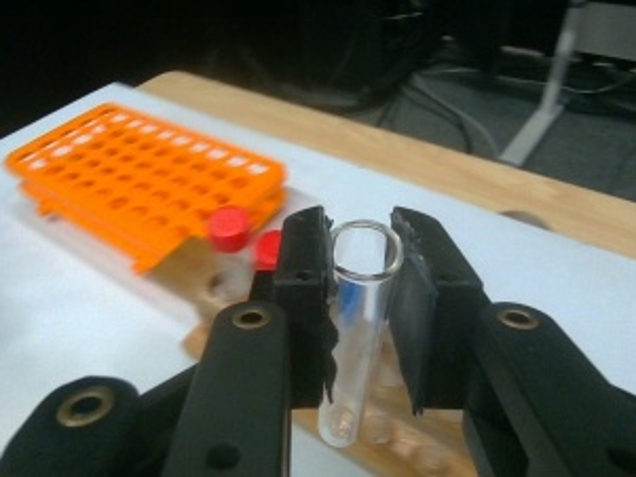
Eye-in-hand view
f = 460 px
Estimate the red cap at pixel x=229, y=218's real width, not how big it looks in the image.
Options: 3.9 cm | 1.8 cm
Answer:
1.8 cm
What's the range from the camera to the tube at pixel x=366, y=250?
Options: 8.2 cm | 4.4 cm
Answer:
8.2 cm
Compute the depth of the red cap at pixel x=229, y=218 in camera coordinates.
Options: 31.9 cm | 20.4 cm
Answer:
20.4 cm
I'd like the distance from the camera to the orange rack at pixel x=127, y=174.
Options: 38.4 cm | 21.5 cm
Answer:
38.4 cm
